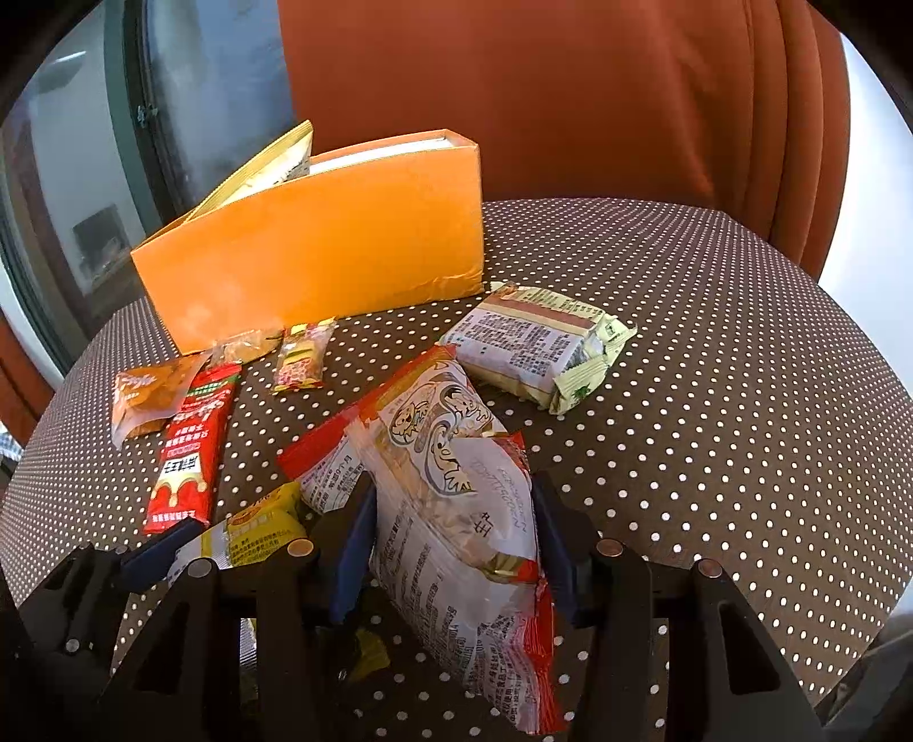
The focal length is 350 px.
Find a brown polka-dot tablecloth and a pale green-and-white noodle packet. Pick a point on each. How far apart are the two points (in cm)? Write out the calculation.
Brown polka-dot tablecloth: pixel (712, 371), depth ≈ 17.7 cm
Pale green-and-white noodle packet: pixel (540, 345), depth ≈ 16.9 cm
Difference in the image plane ≈ 12.2 cm
Depth difference = 17.7 − 16.9 = 0.8 cm
Distance = √(difference in the image plane² + depth difference²) = √(12.2² + 0.8²) = 12.2 cm
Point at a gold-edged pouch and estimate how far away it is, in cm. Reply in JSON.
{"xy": [267, 156], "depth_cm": 21.0}
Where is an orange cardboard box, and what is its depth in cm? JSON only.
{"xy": [320, 257], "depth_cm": 21.0}
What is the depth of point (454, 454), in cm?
9.3
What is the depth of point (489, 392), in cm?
18.3
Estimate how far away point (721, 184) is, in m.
0.380
